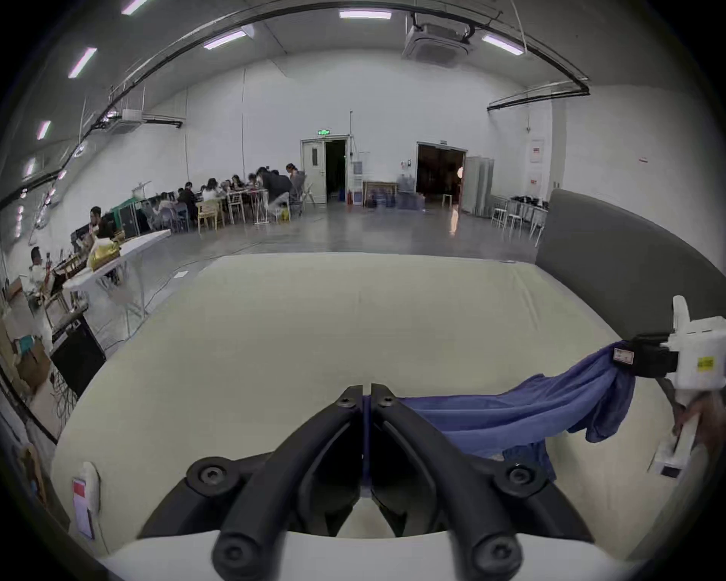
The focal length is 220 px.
the depth at pixel 215,166? ~5.40 metres.
How far from pixel 280,438 is pixel 215,166? ~8.29 metres.
Depth-wise, pixel 280,438 or pixel 291,149: which comes first? Pixel 280,438.
what's the gap in depth from pixel 342,320 to pixel 421,116 ~4.39 metres.
What depth does the camera see pixel 394,137 at? ~5.39 metres.
Can you tell how far pixel 363,245 is from the camera? ~2.94 metres.
